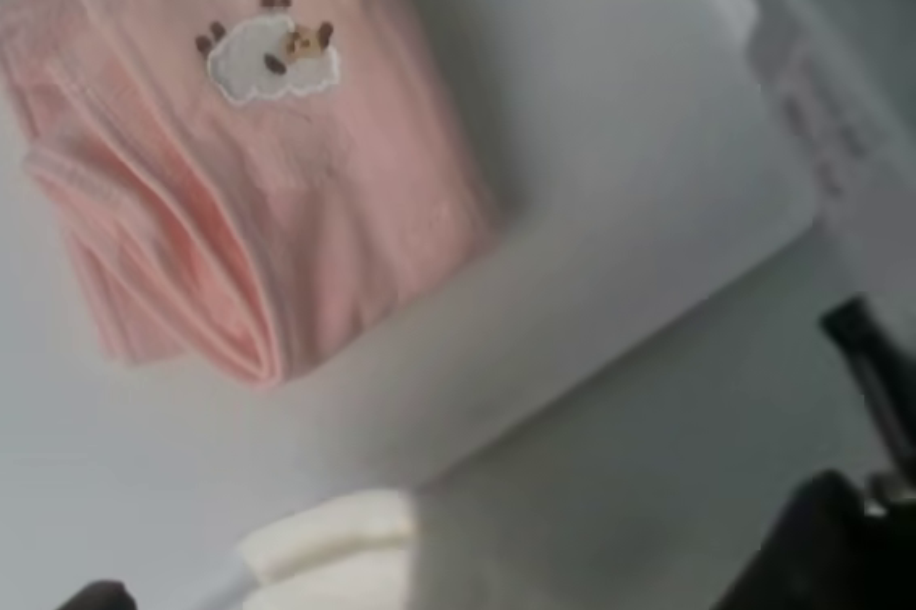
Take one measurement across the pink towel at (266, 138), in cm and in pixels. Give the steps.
Real size ~ 11.5 cm
Endpoints: (59, 213), (437, 78)
Size in pixels = sqrt((437 - 59)**2 + (213 - 78)**2) = 401 px
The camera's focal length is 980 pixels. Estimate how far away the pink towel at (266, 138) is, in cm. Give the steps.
Depth = focal length * real size / size in pixels = 980 * 11.5 / 401 = 28.1 cm
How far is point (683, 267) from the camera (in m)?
0.366
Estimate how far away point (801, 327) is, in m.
0.377
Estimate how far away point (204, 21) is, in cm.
26.4
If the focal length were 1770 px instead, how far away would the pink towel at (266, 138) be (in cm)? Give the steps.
Depth = focal length * real size / size in pixels = 1770 * 11.5 / 401 = 50.8 cm
